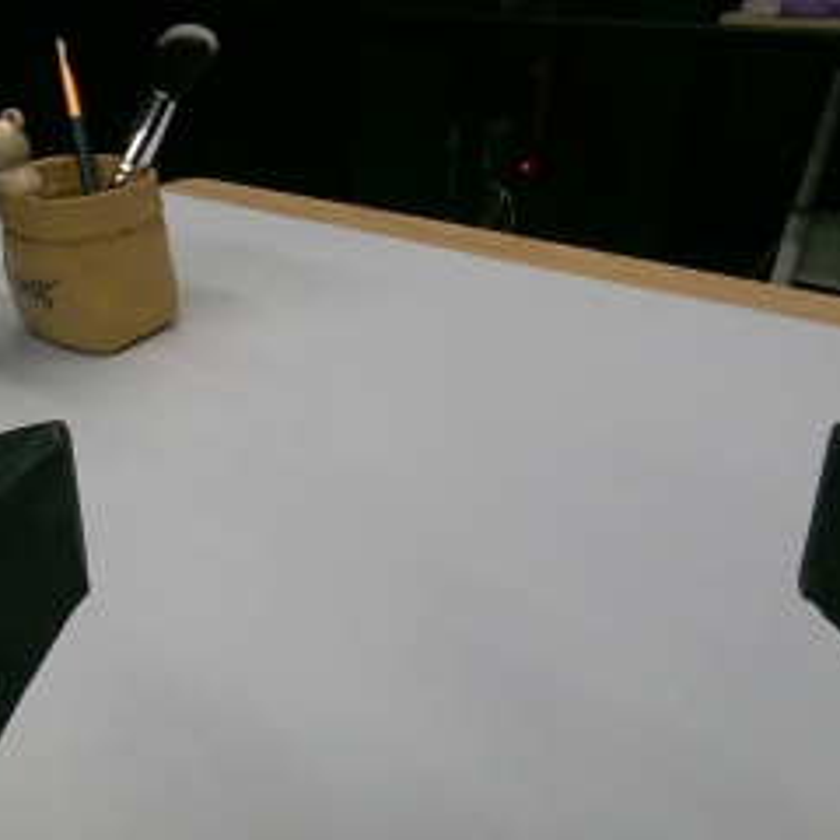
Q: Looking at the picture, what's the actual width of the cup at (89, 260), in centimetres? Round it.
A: 8 centimetres
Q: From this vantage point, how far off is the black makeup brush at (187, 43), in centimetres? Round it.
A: 35 centimetres
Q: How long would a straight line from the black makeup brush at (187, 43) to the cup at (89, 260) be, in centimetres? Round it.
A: 11 centimetres
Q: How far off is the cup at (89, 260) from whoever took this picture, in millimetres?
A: 342 millimetres
